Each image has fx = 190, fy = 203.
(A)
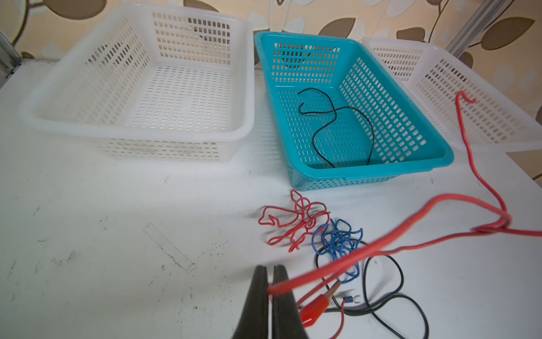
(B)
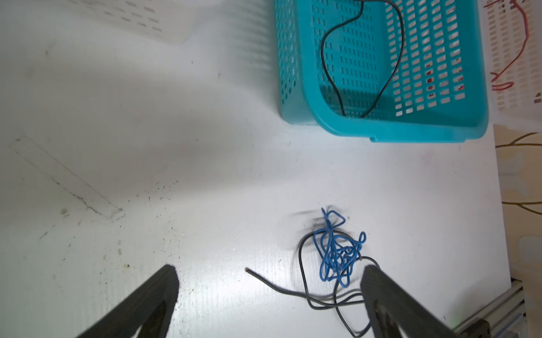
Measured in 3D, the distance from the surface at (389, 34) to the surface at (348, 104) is 13.7 centimeters.
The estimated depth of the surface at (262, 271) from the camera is 21.0 centimeters.
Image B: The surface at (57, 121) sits 15.2 centimeters from the camera.
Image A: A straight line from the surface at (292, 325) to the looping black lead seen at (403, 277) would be 30.0 centimeters long.
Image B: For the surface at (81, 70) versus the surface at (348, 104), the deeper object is the surface at (348, 104).
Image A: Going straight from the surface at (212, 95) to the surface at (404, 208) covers 44.3 centimeters.
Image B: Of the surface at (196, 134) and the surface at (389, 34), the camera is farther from the surface at (389, 34).
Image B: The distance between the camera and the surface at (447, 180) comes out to 36.8 centimeters.
